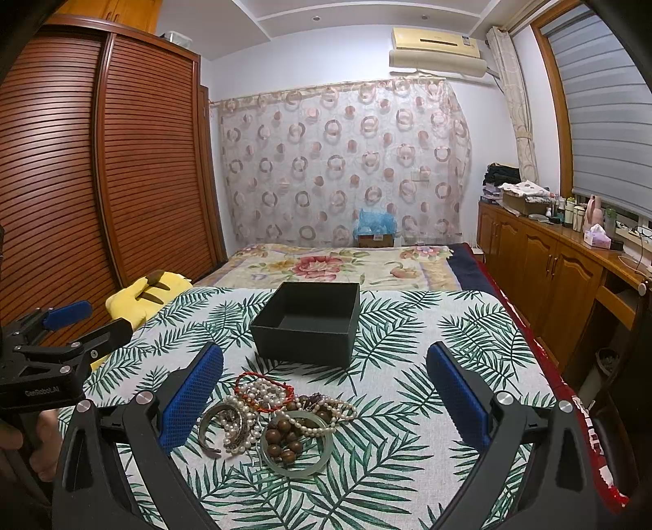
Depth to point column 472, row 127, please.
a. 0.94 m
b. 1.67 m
b
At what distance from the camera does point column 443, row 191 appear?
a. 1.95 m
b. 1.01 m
a
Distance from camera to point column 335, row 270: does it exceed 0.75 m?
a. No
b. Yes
b
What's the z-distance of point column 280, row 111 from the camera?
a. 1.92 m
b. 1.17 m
a
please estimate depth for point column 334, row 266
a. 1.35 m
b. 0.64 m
a
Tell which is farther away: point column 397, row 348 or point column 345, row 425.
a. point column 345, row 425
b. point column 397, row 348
b
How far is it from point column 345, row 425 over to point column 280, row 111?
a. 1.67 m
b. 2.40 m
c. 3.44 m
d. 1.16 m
b
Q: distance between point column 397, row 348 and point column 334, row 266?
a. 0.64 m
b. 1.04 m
b
